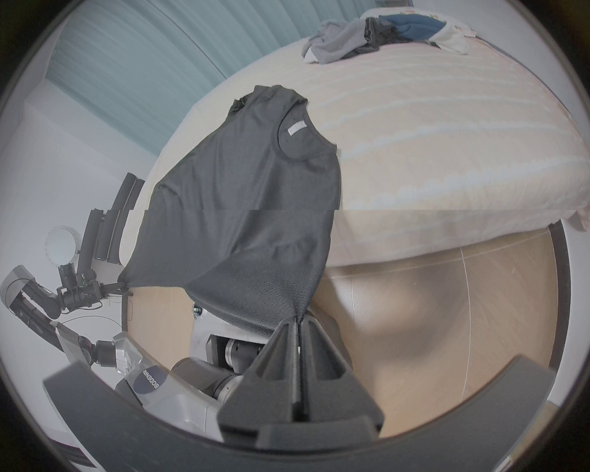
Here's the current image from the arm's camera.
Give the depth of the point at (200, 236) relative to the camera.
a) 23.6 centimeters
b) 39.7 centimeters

a) 23.6 centimeters

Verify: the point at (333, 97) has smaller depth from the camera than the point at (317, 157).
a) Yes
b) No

b) No

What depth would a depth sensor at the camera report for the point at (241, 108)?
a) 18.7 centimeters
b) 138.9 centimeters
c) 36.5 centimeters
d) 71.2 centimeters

c) 36.5 centimeters

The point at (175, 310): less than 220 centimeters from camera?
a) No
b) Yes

b) Yes

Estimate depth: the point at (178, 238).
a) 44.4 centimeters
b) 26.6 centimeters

b) 26.6 centimeters

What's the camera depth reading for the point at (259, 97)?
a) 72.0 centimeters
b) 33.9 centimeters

b) 33.9 centimeters

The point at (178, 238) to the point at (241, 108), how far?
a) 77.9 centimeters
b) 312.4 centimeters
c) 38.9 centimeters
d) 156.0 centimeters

c) 38.9 centimeters

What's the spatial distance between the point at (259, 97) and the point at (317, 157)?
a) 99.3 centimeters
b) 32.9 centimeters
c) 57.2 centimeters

b) 32.9 centimeters

